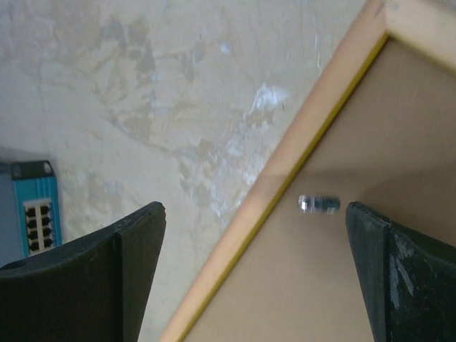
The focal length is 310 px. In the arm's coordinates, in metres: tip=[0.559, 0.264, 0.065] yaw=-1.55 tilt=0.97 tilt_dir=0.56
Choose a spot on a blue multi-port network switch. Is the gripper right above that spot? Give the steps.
Blue multi-port network switch: pixel (6, 192)
Spot straight below the gripper: (296, 196)
Error right in the image ~ -0.359 m
Error up in the image ~ -0.026 m
Image right, in the arm's axes = (cos(yaw), sin(yaw)) = (cos(-1.55), sin(-1.55)) = (0.021, -1.000)
Image up, in the arm's axes = (-sin(yaw), cos(yaw)) = (1.000, 0.021)
Move = error right * image right + error up * image up = -0.359 * (0.021, -1.000) + (-0.026) * (1.000, 0.021) = (-0.034, 0.358) m
Goal = tip + move = (0.559, 0.264) + (-0.034, 0.358) = (0.525, 0.622) m
Length of the move = sqrt((-0.034)**2 + 0.358**2) = 0.360 m
Lined up (within 0.02 m)? 0.360 >= 0.02, so no
